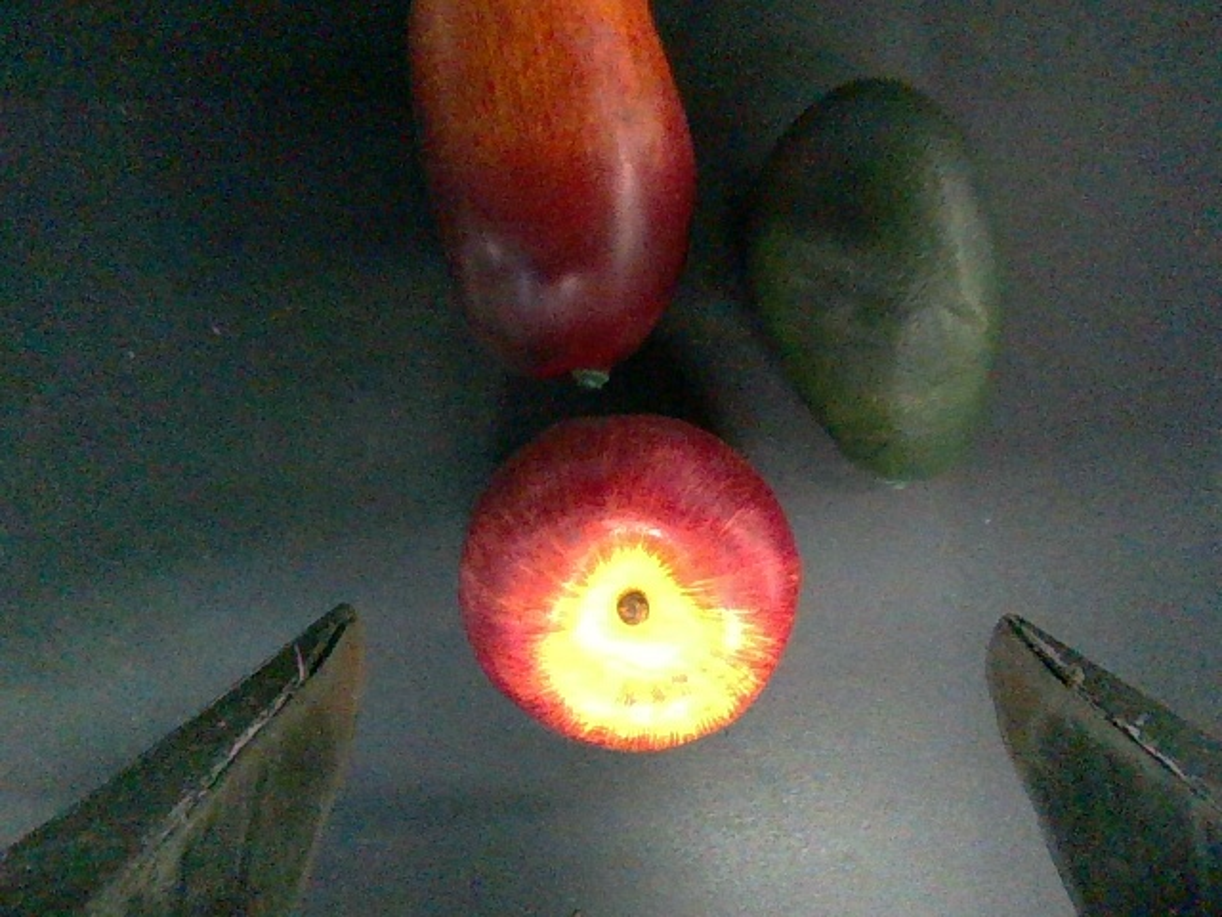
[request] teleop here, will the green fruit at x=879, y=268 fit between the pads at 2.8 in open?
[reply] yes
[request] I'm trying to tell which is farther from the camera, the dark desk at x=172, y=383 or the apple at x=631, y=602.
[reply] dark desk
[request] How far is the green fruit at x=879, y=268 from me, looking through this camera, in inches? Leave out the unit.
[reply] 6.4
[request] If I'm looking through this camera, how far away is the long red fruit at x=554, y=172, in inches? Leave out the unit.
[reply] 6.2
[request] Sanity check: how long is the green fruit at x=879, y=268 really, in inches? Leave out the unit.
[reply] 3.7
